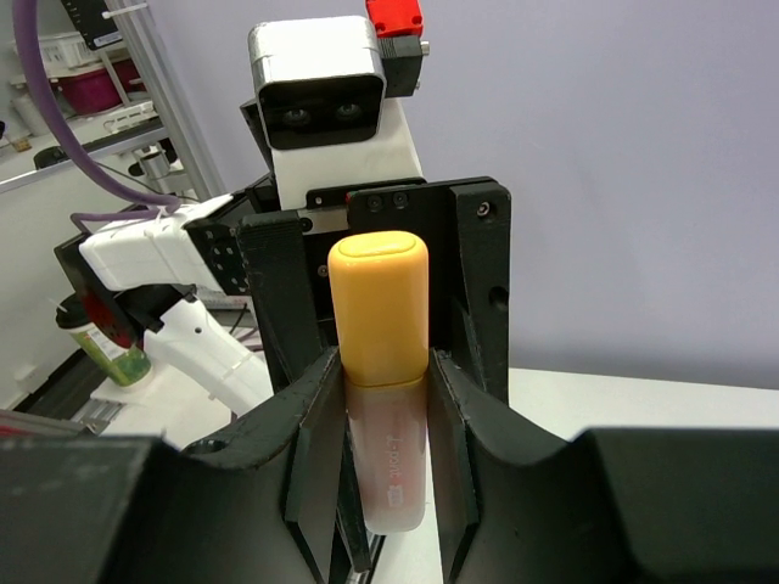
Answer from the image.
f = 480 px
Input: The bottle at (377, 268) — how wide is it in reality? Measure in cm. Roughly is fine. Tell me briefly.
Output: Width-wise, the bottle at (377, 268) comes in at 2 centimetres.
